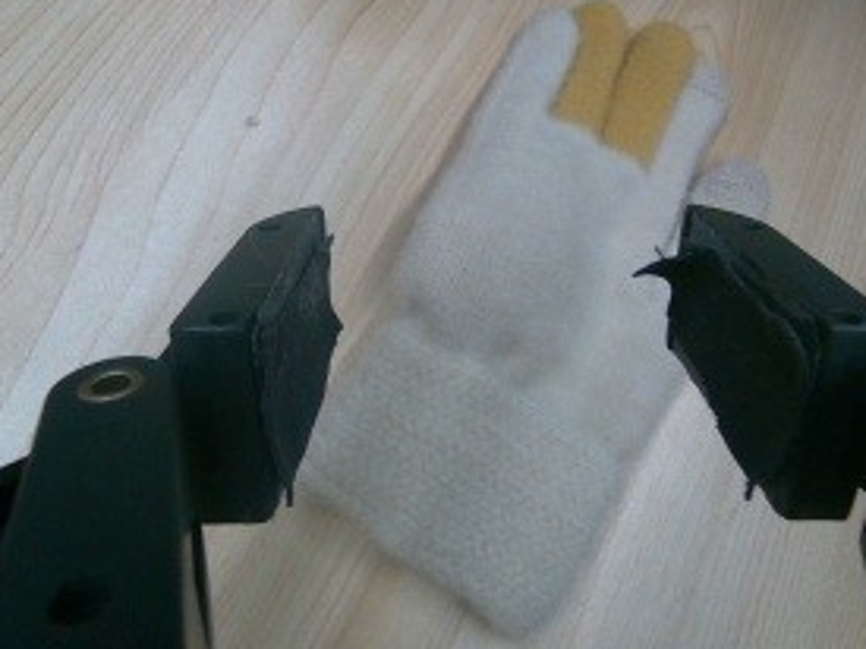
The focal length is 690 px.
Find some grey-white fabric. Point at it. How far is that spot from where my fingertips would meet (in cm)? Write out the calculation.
Where the fingertips would meet: pixel (487, 241), depth ≈ 10.8 cm
Grey-white fabric: pixel (508, 385), depth ≈ 17.9 cm
Forward = object depth − fingertip depth = 17.9 − 10.8 = 7.1 cm
Right of the fingertips ≈ 0.9 cm
Down from the fingertips ≈ 3.5 cm
Straight-line distance = √(forward² + right² + down²) = √(7.1² + 0.9² + 3.5²) = 8.0 cm
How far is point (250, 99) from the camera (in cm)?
21.7
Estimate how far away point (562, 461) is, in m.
0.18
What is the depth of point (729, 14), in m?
0.27
